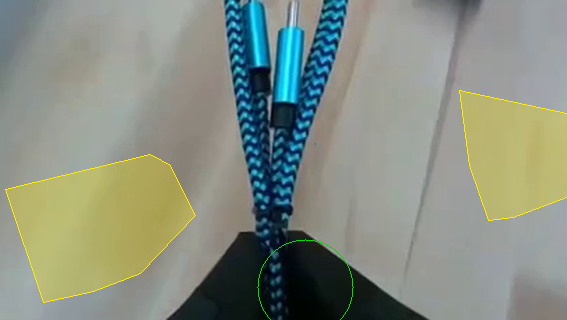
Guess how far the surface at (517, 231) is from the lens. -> 8.0 inches
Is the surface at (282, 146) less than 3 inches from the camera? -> no
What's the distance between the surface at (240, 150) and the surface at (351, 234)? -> 2.3 inches
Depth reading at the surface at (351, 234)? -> 7.5 inches
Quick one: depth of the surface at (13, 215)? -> 6.6 inches
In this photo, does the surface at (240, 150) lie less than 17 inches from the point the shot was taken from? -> yes
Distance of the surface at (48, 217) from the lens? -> 6.7 inches
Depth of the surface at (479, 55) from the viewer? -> 9.4 inches
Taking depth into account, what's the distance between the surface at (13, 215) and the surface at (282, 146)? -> 5.0 inches
